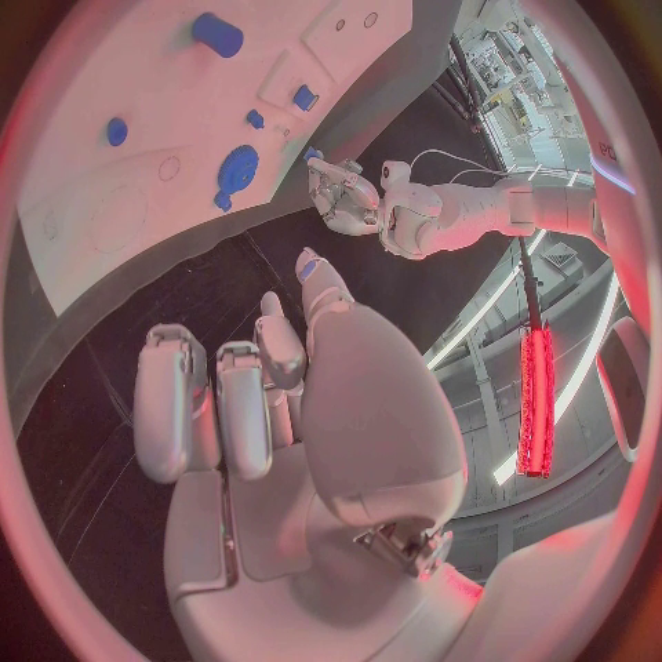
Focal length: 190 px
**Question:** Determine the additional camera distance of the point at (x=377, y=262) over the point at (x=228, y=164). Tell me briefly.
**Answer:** Roughly 0.88 metres farther from the camera.

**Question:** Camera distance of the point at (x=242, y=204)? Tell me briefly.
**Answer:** Maybe 0.29 metres.

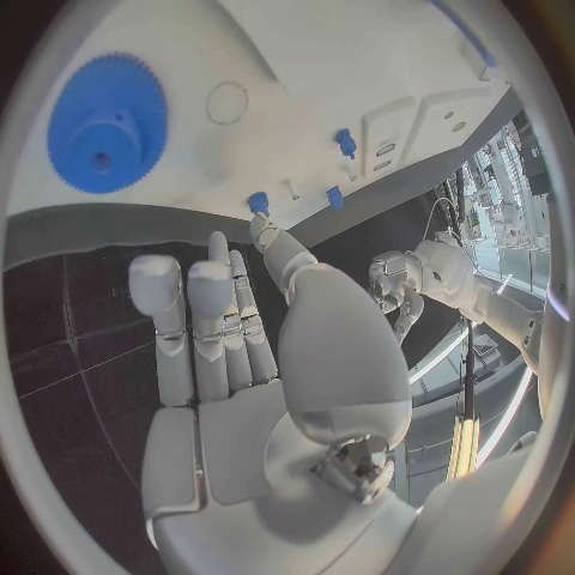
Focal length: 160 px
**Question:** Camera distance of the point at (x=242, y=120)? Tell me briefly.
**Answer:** Maybe 0.08 metres.

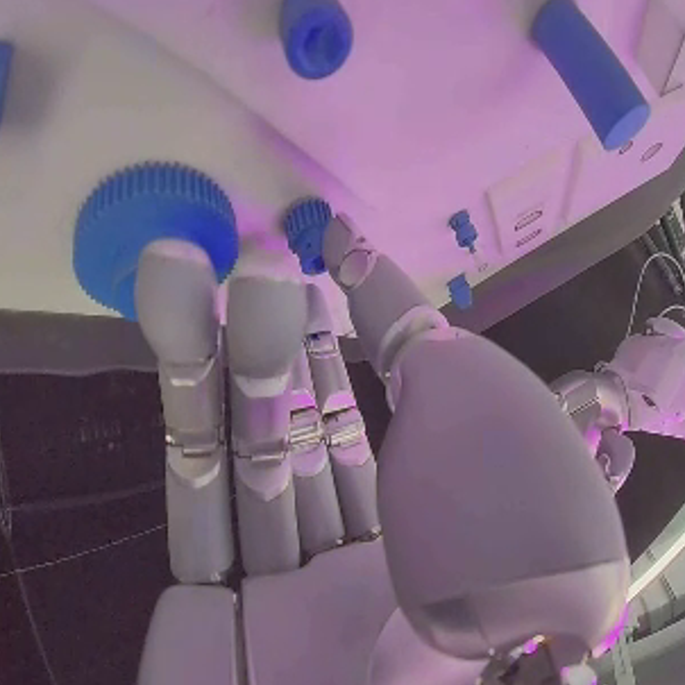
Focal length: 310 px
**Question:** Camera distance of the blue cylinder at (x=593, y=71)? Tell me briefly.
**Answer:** Maybe 0.05 metres.

